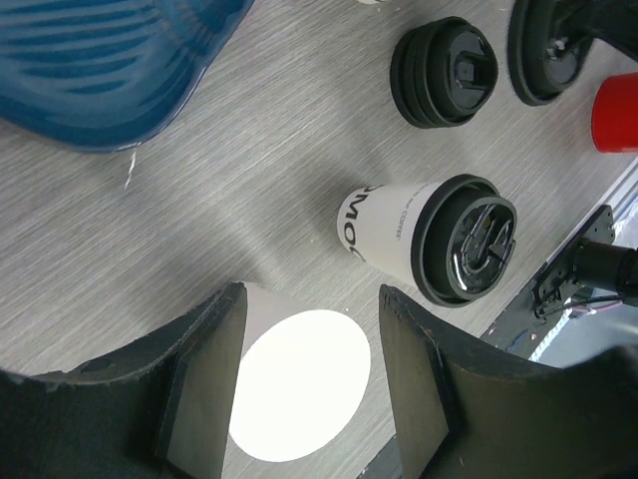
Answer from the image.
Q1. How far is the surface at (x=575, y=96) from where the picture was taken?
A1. approximately 49.8 centimeters

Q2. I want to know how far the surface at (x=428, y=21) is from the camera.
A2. approximately 35.2 centimeters

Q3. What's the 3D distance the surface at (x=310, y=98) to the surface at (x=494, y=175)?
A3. approximately 24.9 centimeters

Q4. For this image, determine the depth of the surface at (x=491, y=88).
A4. approximately 34.1 centimeters

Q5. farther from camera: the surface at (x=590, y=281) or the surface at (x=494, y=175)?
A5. the surface at (x=590, y=281)

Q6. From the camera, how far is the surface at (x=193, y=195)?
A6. approximately 27.2 centimeters

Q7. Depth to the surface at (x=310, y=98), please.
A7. approximately 30.5 centimeters

